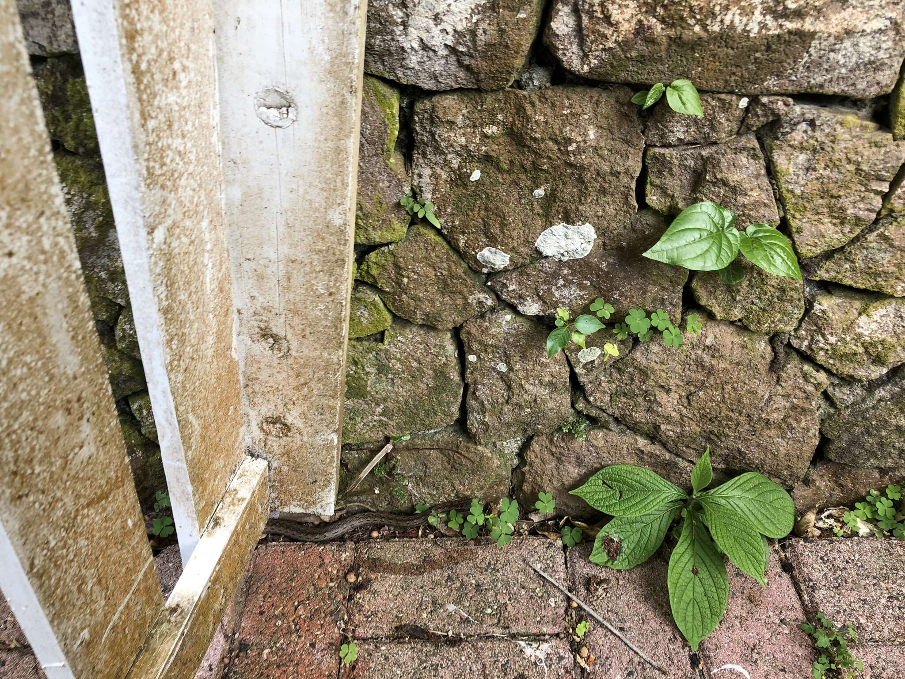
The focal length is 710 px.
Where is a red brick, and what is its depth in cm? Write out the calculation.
Position in the image: (460, 585)
Edge pixels: (355, 589), (563, 579)
Apparent size = sqrt((563 - 355)^2 + (589 - 579)^2) = 208 px
Real size: about 20.5 cm
Depth = focal length * real size / apparent size = 710 * 20.5 / 208 = 70.0 cm
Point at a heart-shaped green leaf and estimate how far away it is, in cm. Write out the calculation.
Position in the image: (698, 239)
Edge pixels: (644, 255), (734, 228)
Apparent size = sqrt((734 - 644)^2 + (255 - 228)^2) = 94 px
Real size: about 7.8 cm
Depth = focal length * real size / apparent size = 710 * 7.8 / 94 = 58.9 cm
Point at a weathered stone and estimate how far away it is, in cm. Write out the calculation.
Position in the image: (719, 400)
Edge pixels: (579, 376), (818, 422)
Apparent size = sqrt((818 - 579)^2 + (422 - 376)^2) = 243 px
Real size: about 23.9 cm
Depth = focal length * real size / apparent size = 710 * 23.9 / 243 = 69.8 cm
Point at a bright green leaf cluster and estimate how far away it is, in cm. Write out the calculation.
Position in the image: (698, 532)
Edge pixels: (573, 493), (766, 551)
Apparent size = sqrt((766 - 573)^2 + (551 - 493)^2) = 202 px
Real size: about 20.3 cm
Depth = focal length * real size / apparent size = 710 * 20.3 / 202 = 71.4 cm
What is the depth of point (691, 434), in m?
0.72
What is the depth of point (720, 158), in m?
0.58
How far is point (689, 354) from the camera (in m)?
0.67
